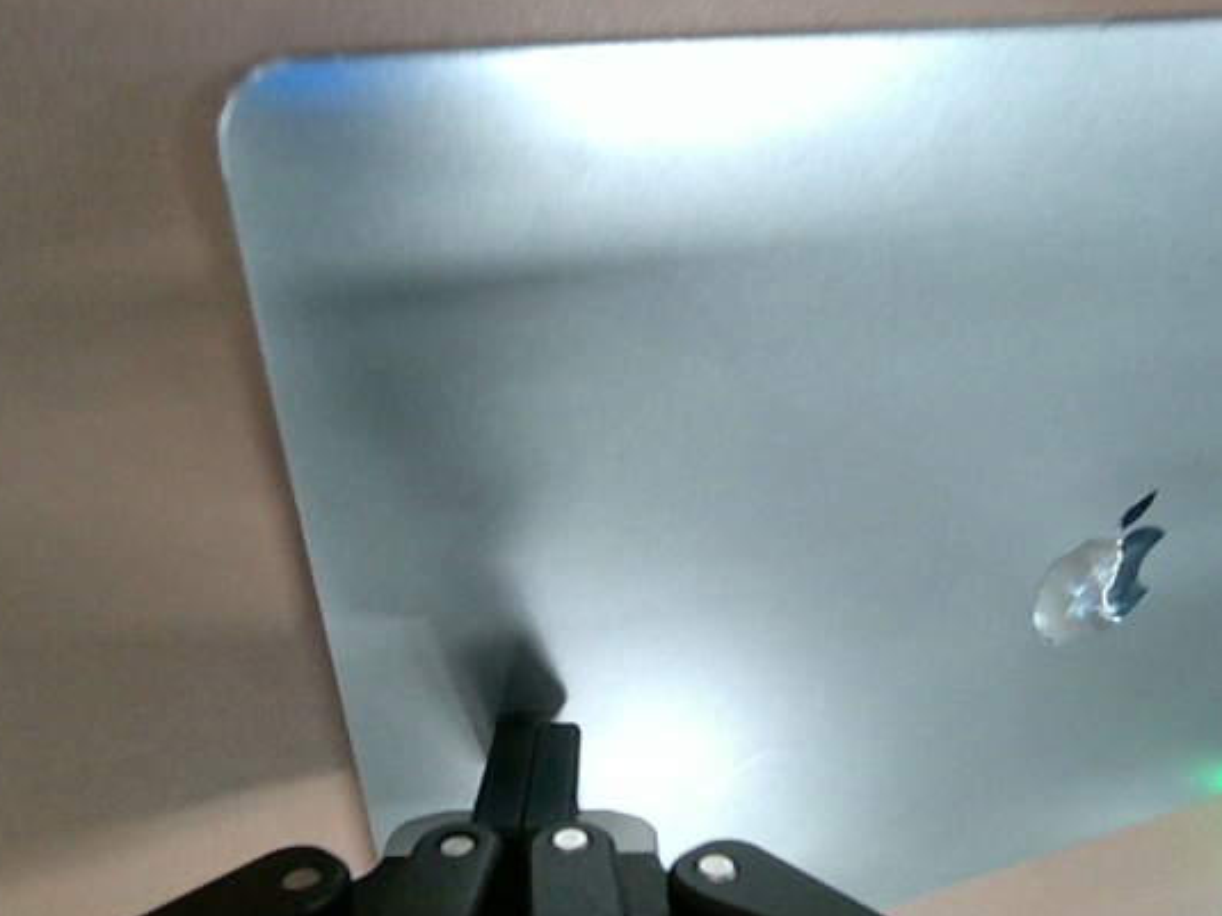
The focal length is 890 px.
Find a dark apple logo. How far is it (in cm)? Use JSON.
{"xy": [1102, 579], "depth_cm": 19.8}
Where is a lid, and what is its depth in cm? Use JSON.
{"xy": [770, 384], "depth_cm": 14.5}
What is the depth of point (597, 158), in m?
0.118
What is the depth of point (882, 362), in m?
0.149
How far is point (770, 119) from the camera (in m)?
0.123
